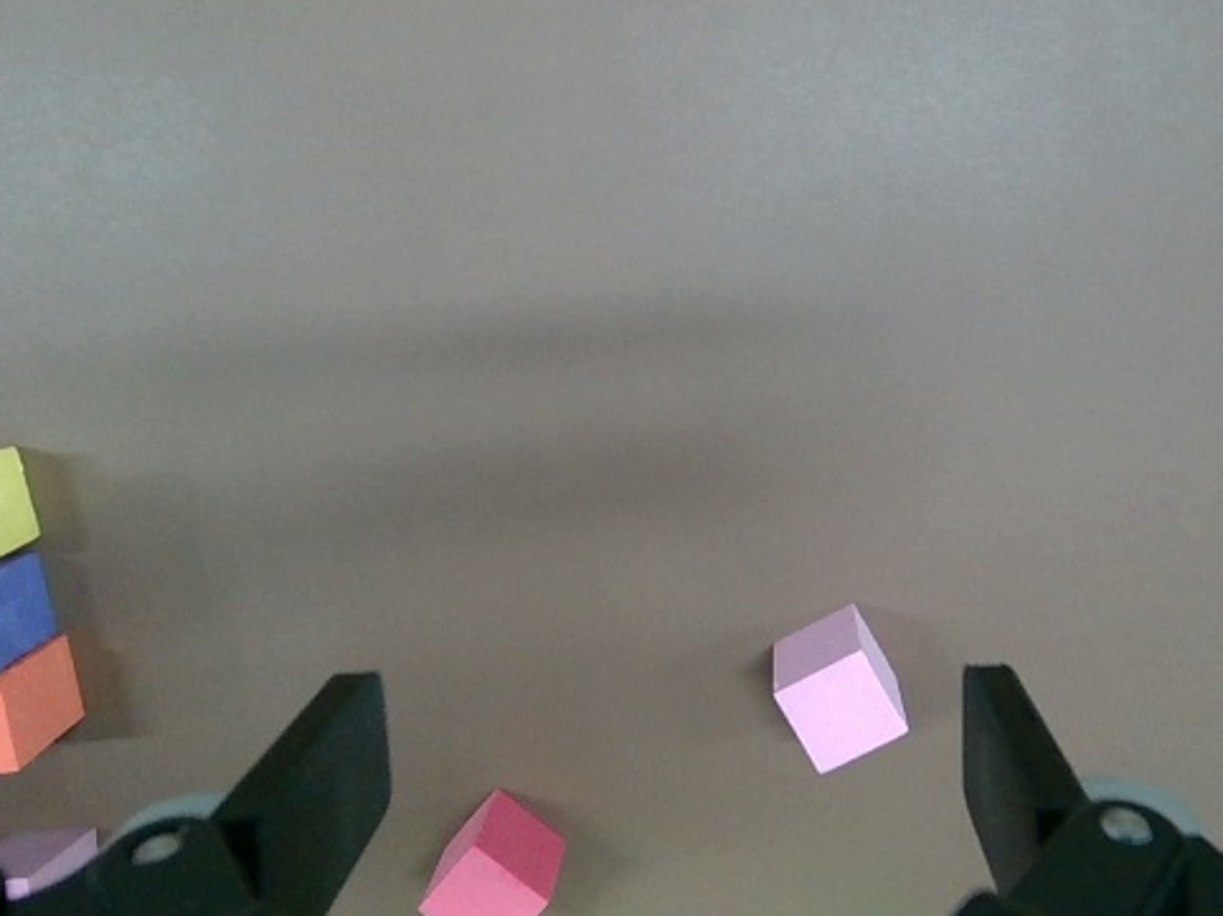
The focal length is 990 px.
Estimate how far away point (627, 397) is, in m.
0.61
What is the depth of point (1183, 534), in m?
0.62
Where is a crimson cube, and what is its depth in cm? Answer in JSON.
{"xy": [493, 866], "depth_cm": 59.9}
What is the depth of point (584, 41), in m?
0.58
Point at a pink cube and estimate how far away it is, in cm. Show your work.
Position in the image: (838, 691)
Endpoints: (805, 628), (867, 753)
Apparent size = √((867 − 805)² + (753 − 628)²) = 140 px
True size ≈ 8.1 cm
Depth = focal length × true size / apparent size = 990 × 8.1 / 140 = 57.3 cm
